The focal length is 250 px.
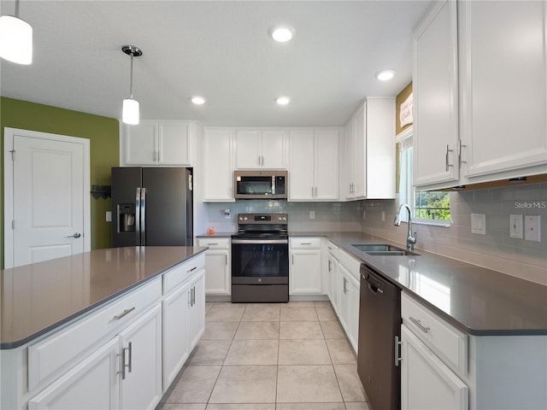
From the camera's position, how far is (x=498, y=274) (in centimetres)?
130

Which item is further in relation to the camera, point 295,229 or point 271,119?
point 295,229

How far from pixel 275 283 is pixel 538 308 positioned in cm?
260

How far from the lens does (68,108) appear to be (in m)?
2.84

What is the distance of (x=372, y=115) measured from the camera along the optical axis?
8.31 feet

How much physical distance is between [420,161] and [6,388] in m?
2.03

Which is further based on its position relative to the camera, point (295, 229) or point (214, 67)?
point (295, 229)

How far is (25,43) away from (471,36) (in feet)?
6.46

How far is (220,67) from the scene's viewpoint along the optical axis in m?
1.98

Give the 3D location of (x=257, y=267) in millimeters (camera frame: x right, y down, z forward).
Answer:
(-208, 825, 3223)

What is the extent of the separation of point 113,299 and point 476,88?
184 cm

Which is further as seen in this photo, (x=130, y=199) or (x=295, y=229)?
(x=295, y=229)

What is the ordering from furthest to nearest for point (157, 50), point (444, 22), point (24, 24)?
point (157, 50) → point (444, 22) → point (24, 24)

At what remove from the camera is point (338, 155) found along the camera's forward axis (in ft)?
11.4

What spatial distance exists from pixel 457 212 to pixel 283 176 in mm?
2115

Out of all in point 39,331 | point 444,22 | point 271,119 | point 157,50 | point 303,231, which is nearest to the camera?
point 39,331

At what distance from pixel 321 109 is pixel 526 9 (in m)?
2.05

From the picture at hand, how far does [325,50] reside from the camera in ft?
5.77

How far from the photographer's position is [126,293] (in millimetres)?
1177

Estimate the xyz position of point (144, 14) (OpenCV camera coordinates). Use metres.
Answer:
(-0.76, -1.12, 1.44)

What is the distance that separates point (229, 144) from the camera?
3.50 meters

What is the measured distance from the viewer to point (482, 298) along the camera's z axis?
3.20 feet

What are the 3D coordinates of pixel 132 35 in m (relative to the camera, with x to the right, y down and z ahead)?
(-0.93, -1.12, 1.62)
